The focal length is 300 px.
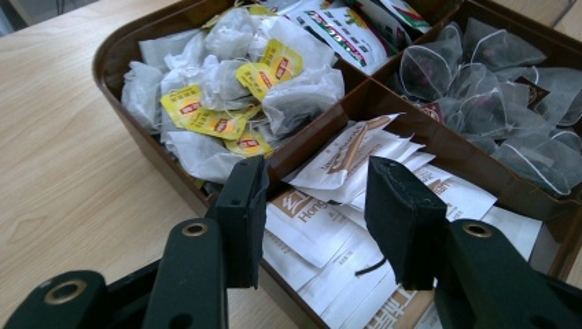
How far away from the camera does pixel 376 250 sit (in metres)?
0.153

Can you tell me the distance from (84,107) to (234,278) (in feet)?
0.724

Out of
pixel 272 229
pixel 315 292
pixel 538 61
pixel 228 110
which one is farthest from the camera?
pixel 538 61

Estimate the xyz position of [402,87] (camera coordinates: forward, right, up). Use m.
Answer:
(0.208, 0.078, 0.055)

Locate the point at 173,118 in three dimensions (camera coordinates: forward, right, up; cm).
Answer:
(18.2, -7.2, 2.8)

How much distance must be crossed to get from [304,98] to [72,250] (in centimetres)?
16.2

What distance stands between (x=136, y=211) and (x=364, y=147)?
147 mm

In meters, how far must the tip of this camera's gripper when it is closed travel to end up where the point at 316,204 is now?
0.060

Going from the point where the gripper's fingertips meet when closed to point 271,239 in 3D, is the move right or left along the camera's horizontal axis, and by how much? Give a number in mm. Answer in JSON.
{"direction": "left", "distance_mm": 20}

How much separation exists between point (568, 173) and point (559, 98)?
0.200 ft

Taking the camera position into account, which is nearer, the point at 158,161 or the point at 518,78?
the point at 158,161

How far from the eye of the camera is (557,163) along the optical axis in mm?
162

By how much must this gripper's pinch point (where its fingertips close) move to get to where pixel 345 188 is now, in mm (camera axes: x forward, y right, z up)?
(48, 20, -5)

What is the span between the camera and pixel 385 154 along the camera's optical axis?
0.176 meters

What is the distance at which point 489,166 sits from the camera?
6.40 inches

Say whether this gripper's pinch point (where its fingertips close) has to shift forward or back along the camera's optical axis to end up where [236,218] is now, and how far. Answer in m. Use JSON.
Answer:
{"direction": "back", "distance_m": 0.040}

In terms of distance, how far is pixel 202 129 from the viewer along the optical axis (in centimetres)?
17.0

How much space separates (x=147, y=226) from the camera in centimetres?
18.2

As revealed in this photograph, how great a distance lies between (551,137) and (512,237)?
7.5cm

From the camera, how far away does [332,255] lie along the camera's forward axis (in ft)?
0.501

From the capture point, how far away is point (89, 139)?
21.2cm

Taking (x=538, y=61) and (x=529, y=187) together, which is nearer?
(x=529, y=187)

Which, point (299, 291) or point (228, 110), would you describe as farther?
point (228, 110)

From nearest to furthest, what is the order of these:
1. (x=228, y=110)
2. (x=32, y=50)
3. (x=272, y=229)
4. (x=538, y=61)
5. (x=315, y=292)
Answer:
(x=315, y=292) < (x=272, y=229) < (x=228, y=110) < (x=538, y=61) < (x=32, y=50)

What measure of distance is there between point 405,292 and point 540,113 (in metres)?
0.150

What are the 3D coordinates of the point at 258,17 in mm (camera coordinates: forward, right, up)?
(207, -23, 103)

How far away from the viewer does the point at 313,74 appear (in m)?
0.184
